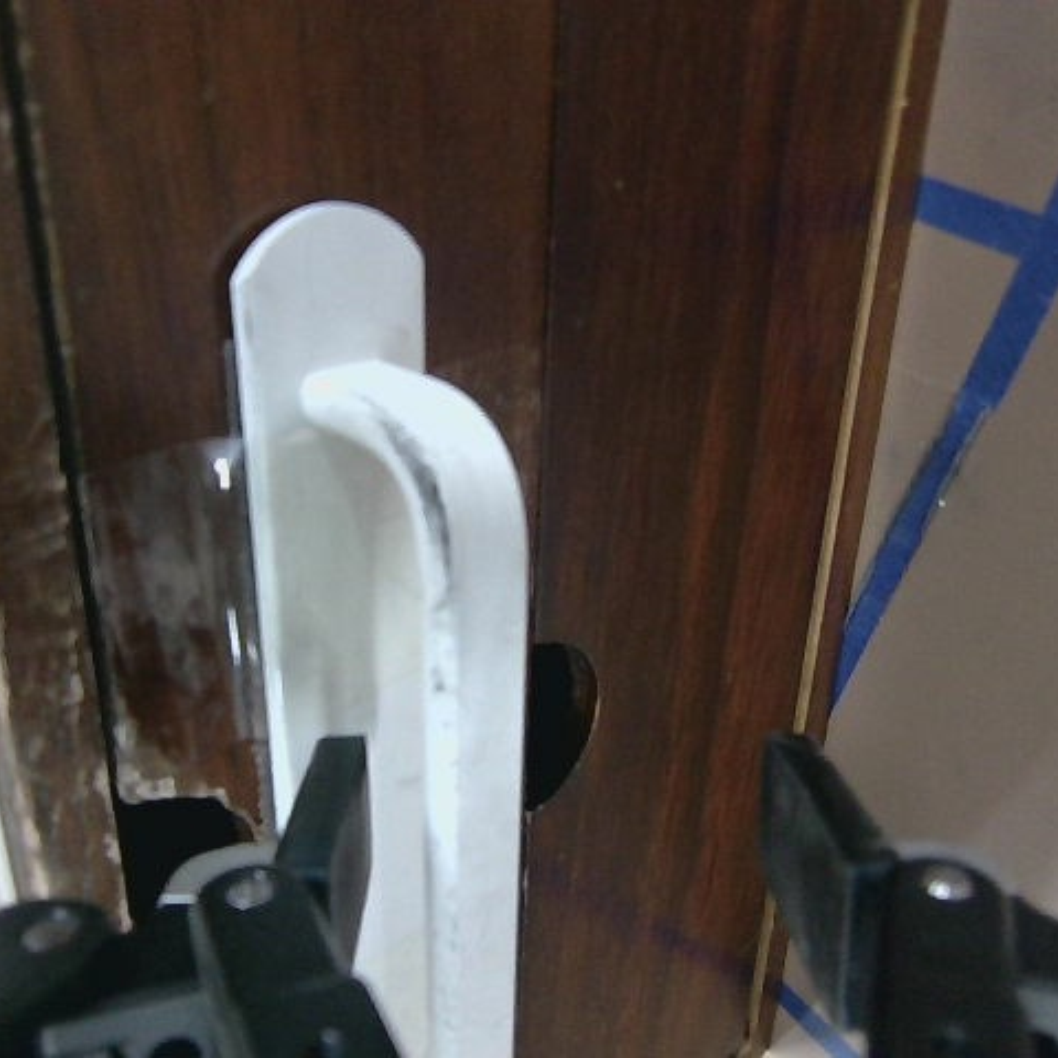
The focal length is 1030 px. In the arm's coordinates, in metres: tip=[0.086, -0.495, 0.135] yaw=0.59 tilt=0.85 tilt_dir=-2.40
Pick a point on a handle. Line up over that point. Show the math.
Handle: pixel (430, 664)
Going straight down, the gripper lands at: (562, 775)
Offset right in the picture ≈ 0.004 m
Offset up in the picture ≈ 0.030 m
Picture right, in the arm's axes = (cos(yaw), sin(yaw)) = (cos(0.59), sin(0.59)) = (0.831, 0.556)
Picture up, in the arm's axes = (-sin(yaw), cos(yaw)) = (-0.556, 0.831)
Move = offset right × picture right + offset up × picture up = 0.004 × (0.831, 0.556) + 0.030 × (-0.556, 0.831) = (-0.013, 0.027) m
Goal = tip + move = (0.086, -0.495) + (-0.013, 0.027) = (0.073, -0.468) m
Distance to move = √((-0.013)² + 0.027²) = 0.030 m
Lined up already (within 0.02 m)? 0.030 ≥ 0.02, so no
